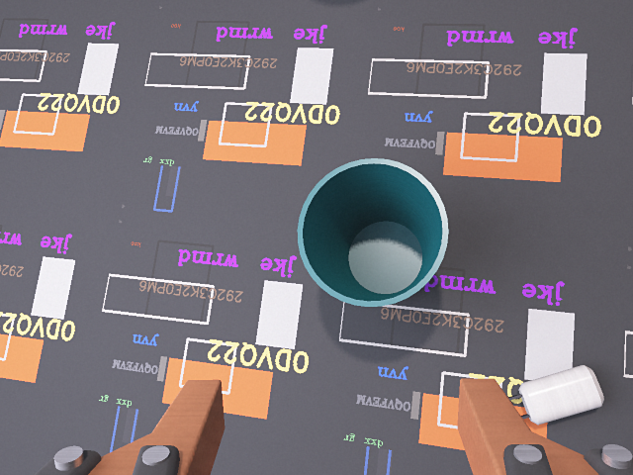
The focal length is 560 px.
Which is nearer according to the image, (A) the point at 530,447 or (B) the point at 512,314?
(A) the point at 530,447

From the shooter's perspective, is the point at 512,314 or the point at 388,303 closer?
the point at 388,303

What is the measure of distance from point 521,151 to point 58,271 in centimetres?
35.8

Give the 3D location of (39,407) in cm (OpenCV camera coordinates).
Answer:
(-20.7, 12.7, 42.6)

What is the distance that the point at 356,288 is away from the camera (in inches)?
14.26

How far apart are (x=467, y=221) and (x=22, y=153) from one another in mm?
362

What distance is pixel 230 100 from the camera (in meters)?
0.443

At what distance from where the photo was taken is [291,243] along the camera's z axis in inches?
16.17

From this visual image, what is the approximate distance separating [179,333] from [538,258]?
258mm

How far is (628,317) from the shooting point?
356mm

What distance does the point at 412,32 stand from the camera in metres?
0.423

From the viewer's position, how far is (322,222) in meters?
0.339

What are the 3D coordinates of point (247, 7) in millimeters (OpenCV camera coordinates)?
(-55, -185, 456)

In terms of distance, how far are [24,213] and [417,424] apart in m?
0.346

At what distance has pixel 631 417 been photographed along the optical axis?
34.5 centimetres

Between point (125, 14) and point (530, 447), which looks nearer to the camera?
point (530, 447)

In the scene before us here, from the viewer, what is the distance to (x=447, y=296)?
38.1cm
